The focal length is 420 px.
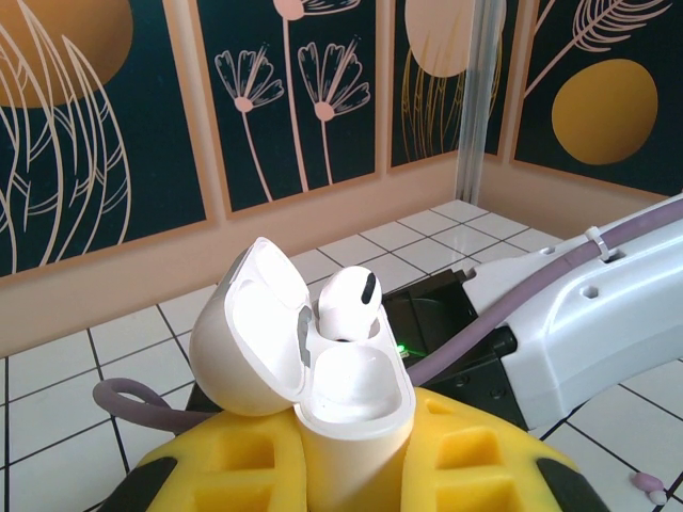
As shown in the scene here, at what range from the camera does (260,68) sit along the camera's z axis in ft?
2.071

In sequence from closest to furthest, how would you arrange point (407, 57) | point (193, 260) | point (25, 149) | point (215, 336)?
point (215, 336), point (25, 149), point (193, 260), point (407, 57)

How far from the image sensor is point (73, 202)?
1.811 ft

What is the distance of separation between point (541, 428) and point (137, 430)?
17.16 inches

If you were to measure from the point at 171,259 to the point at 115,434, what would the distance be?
11.05 inches

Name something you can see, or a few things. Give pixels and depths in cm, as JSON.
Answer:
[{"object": "open charging case", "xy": [347, 400], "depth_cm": 7.8}]

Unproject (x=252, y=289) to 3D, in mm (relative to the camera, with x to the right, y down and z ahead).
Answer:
(-17, 6, 82)

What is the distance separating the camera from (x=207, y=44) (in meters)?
0.575

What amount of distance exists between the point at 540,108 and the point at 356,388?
903 millimetres

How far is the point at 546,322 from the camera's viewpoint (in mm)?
159

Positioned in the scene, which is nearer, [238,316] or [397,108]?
[238,316]

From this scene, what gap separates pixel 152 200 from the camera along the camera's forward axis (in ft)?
2.001

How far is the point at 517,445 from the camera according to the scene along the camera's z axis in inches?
2.59

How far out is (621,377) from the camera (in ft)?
0.565

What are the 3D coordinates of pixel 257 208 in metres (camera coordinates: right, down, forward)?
(-0.139, -0.085, 0.719)

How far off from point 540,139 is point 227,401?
36.42 inches

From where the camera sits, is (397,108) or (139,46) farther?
(397,108)

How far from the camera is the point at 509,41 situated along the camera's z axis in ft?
2.732
